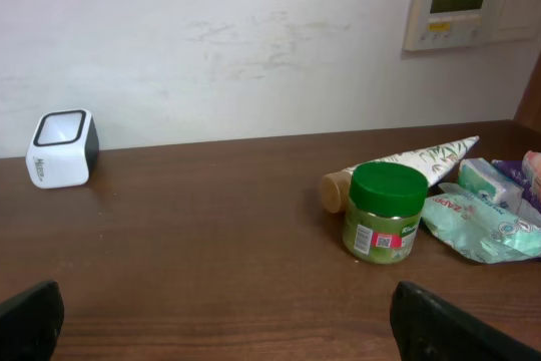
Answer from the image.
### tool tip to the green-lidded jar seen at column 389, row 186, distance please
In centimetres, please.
25.3 centimeters.

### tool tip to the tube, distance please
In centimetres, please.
41.7 centimeters.

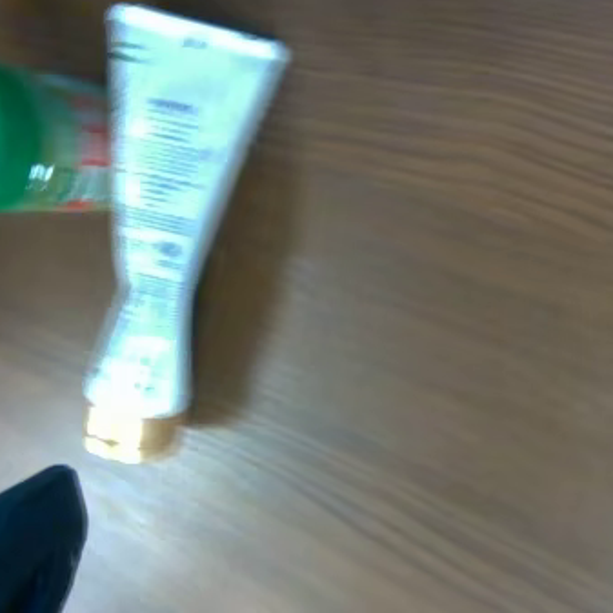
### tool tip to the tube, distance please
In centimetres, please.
23.2 centimeters.

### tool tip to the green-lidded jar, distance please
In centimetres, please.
24.5 centimeters.

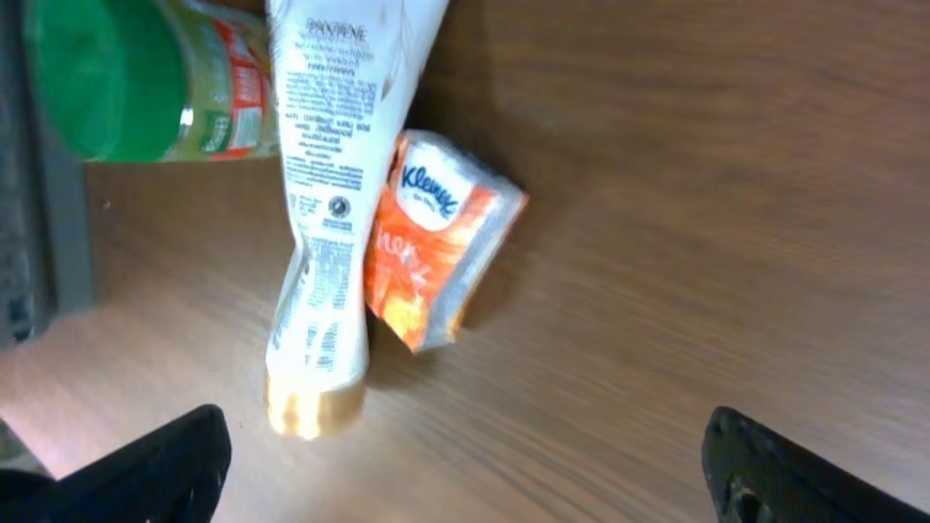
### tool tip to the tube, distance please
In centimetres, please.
14.4 centimeters.

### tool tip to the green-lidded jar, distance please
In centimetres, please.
16.7 centimeters.

